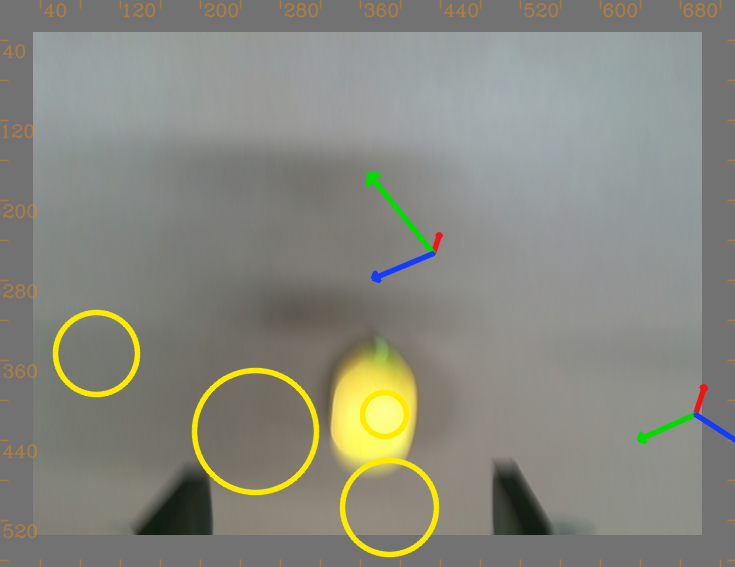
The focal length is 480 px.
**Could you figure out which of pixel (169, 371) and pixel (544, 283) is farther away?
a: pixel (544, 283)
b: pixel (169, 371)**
b: pixel (169, 371)

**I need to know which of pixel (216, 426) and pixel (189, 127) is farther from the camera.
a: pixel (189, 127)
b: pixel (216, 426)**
b: pixel (216, 426)

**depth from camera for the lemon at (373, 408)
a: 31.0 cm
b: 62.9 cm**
a: 31.0 cm

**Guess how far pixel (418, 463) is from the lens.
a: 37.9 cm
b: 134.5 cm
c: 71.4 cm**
a: 37.9 cm

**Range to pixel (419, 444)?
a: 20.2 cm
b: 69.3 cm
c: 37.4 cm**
c: 37.4 cm

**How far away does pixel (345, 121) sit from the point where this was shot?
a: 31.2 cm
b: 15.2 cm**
a: 31.2 cm

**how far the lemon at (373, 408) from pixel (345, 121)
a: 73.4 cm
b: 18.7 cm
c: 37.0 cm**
b: 18.7 cm

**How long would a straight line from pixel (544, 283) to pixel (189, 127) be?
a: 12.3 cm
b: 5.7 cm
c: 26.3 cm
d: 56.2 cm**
c: 26.3 cm

